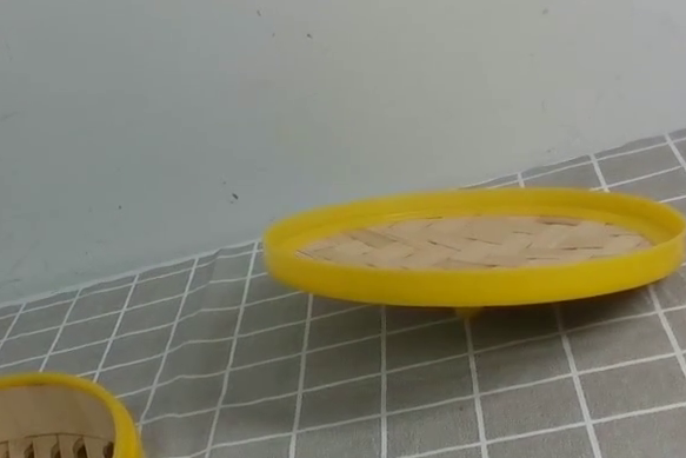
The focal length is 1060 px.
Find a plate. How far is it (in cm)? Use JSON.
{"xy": [465, 250], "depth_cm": 61.8}
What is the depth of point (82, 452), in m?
0.551
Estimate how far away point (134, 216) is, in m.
0.787
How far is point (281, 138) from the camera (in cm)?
74.0
